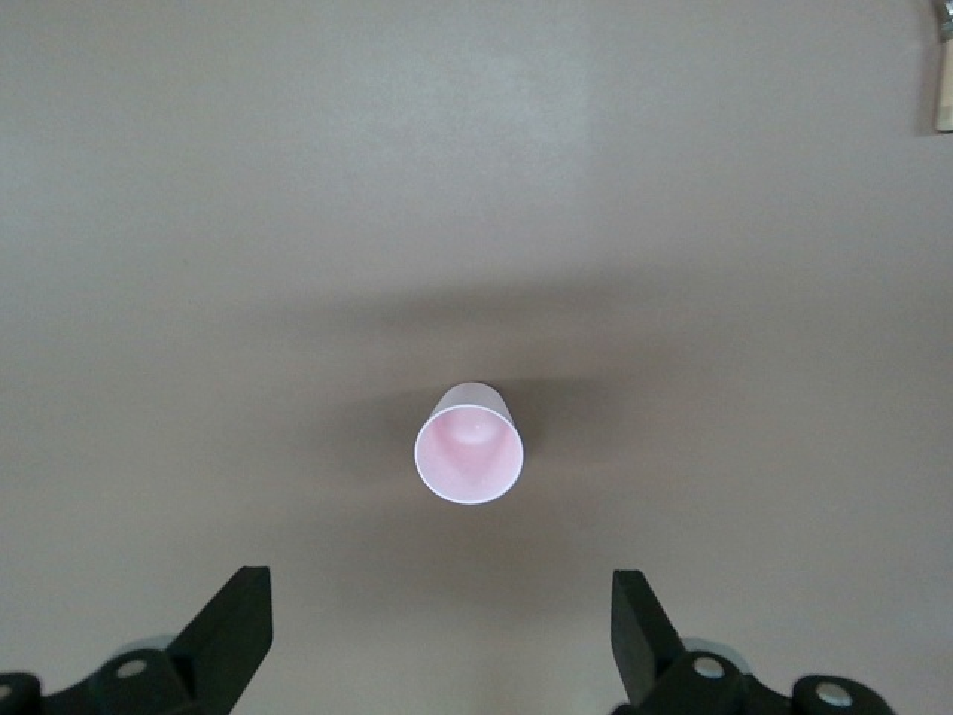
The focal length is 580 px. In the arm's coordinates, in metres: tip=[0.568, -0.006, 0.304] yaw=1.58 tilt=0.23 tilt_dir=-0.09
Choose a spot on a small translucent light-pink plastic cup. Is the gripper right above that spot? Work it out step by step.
Small translucent light-pink plastic cup: at (468, 450)
Spot straight below the gripper: (475, 320)
Gap right in the image ~ -0.008 m
Gap up in the image ~ -0.104 m
Image right, in the arm's axes = (cos(yaw), sin(yaw)) = (cos(1.58), sin(1.58)) = (-0.009, 1.000)
Image up, in the arm's axes = (-sin(yaw), cos(yaw)) = (-1.000, -0.009)
Move = gap right * image right + gap up * image up = -0.008 * (-0.009, 1.000) + (-0.104) * (-1.000, -0.009) = (0.104, -0.007) m
Goal = tip + move = (0.568, -0.006) + (0.104, -0.007) = (0.672, -0.013) m
Distance to move = sqrt(0.104**2 + (-0.007)**2) = 0.104 m
Lined up (within 0.02 m)? 0.104 >= 0.02, so no
